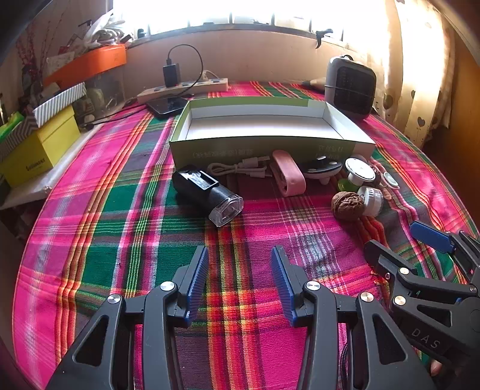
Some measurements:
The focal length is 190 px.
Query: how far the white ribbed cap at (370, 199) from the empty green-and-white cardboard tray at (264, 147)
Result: 11.2 centimeters
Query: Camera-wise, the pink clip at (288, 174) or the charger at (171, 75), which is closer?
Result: The pink clip.
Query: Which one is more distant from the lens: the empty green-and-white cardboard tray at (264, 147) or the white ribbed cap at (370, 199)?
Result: The empty green-and-white cardboard tray is the farther one.
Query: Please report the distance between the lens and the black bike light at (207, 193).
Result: Somewhere near 13.7 centimeters.
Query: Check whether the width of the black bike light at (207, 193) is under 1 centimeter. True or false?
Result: False
